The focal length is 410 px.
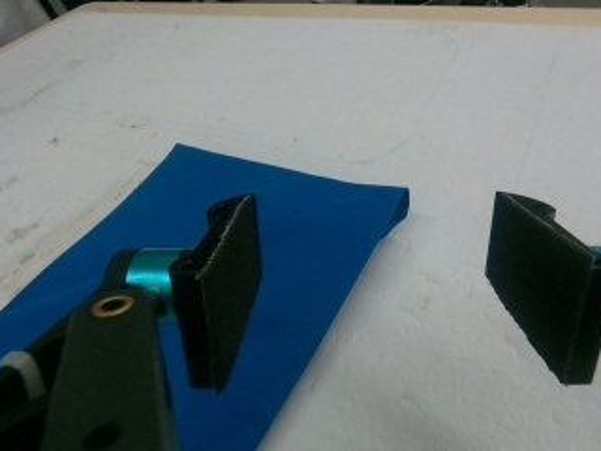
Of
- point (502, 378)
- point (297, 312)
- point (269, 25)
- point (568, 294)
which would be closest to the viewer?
point (568, 294)

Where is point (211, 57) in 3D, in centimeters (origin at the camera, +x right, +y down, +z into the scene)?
(-8.8, -16.8, 41.6)

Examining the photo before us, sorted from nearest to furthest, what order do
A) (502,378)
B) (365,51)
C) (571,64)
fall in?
1. (502,378)
2. (571,64)
3. (365,51)

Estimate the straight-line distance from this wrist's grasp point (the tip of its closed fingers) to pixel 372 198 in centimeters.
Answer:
10.9

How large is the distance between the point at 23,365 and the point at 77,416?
2.6cm

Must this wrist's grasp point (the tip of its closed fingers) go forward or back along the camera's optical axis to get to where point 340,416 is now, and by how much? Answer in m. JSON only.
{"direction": "forward", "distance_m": 0.046}

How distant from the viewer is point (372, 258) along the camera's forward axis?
20.3cm

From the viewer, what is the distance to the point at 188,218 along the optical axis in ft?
0.828

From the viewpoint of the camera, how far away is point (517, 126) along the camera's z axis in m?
0.240

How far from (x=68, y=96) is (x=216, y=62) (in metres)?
0.158

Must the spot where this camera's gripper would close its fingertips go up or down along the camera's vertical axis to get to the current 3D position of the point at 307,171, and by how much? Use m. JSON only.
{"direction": "up", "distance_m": 0.040}

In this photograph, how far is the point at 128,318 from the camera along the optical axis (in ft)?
0.219

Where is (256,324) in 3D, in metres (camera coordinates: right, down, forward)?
(-0.020, 0.045, 0.187)

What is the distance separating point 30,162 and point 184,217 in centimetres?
18.7

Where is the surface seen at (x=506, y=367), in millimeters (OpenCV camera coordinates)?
(80, 55, 152)

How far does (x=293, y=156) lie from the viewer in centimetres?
27.3

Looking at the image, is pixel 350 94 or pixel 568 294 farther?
pixel 350 94

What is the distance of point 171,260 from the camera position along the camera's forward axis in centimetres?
8.2

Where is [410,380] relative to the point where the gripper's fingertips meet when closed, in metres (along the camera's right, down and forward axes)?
(0.026, 0.055, 0.048)

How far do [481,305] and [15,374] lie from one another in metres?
0.162

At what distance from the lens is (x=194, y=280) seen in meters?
0.073

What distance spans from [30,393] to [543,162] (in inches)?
9.42

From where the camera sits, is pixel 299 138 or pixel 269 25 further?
pixel 269 25

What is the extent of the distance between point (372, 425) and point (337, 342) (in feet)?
0.122

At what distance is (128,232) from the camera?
25.6 centimetres

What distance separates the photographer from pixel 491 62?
0.959 feet

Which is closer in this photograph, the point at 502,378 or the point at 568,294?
the point at 568,294
